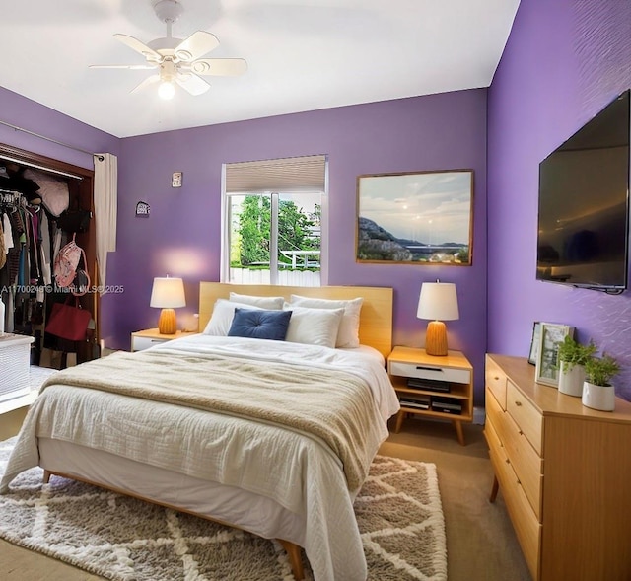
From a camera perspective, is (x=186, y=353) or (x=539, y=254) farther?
(x=186, y=353)

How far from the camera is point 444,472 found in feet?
7.50

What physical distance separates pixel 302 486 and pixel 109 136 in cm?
439

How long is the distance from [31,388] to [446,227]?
4.23 meters

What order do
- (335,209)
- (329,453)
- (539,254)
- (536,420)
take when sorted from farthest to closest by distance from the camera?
(335,209) > (539,254) > (329,453) > (536,420)

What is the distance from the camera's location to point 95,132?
3.98 metres

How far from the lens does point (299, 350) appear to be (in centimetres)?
263

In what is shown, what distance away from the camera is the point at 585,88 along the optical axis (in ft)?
4.64

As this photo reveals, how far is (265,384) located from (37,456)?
1254 mm

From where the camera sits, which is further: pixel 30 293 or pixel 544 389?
pixel 30 293

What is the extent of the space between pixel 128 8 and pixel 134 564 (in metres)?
2.84

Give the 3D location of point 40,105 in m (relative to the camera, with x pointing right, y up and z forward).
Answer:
(-2.56, 1.73, 3.41)

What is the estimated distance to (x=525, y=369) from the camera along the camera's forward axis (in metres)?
1.63

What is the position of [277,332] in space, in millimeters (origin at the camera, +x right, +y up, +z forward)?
(-301, -336, 2895)

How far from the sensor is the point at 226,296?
148 inches

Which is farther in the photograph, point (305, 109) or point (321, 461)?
point (305, 109)

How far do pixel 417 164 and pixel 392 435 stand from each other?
2.28 meters

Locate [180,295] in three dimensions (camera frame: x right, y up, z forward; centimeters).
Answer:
(-139, -5, 379)

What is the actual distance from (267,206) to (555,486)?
3.34m

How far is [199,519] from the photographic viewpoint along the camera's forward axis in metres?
1.76

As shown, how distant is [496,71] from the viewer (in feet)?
9.04

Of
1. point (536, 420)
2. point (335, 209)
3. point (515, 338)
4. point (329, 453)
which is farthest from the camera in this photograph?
point (335, 209)

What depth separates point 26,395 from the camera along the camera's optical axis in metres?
3.29
